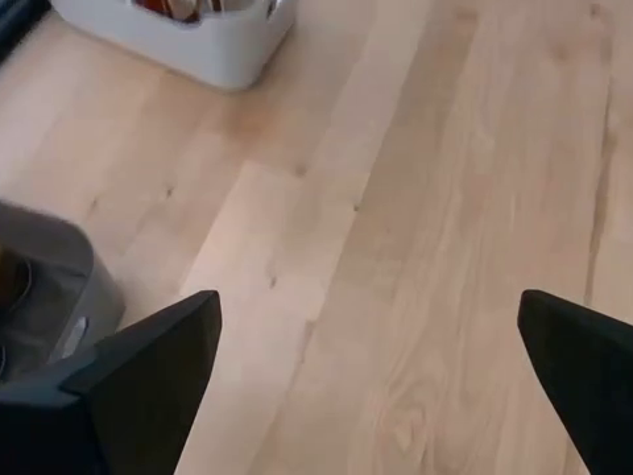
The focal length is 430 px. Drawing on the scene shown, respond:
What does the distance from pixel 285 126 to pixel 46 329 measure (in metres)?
0.219

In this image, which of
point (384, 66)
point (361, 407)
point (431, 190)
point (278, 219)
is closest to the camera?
point (361, 407)

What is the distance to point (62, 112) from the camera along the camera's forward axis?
12.91 inches

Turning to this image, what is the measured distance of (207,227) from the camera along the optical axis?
30.6 centimetres

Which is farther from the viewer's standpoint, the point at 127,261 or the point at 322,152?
the point at 322,152

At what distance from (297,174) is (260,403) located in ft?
0.544

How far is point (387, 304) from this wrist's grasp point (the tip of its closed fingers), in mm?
196

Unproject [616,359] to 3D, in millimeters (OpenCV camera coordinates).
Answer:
(52, 21, 72)

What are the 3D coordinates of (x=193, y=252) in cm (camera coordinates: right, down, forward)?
(-8.5, 1.1, 29.8)

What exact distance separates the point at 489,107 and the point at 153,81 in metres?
0.288

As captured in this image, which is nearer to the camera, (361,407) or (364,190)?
(361,407)

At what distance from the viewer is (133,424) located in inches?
2.74

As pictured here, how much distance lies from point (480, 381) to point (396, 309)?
0.075 metres

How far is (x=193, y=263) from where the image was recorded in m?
0.296

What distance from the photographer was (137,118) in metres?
0.334

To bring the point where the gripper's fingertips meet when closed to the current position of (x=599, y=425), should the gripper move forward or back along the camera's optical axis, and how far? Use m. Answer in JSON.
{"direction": "back", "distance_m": 0.032}

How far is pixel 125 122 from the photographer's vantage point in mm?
331

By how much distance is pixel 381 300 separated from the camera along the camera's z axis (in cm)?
30.0

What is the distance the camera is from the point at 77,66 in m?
0.345

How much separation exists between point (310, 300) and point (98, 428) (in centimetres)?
23.6

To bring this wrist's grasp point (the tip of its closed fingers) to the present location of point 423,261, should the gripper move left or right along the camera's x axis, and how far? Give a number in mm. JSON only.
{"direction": "right", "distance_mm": 66}

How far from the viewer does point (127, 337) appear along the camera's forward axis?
0.079 metres

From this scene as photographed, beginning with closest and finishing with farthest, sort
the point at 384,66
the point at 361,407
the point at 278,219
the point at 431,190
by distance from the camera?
the point at 361,407 → the point at 278,219 → the point at 431,190 → the point at 384,66

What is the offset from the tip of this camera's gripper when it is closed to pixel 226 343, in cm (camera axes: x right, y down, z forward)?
(-7.2, 4.8, 16.9)

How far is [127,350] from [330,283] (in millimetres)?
233

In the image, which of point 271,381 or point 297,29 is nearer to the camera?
point 271,381

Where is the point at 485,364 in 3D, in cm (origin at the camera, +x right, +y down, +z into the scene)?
(11.8, 8.8, 29.1)
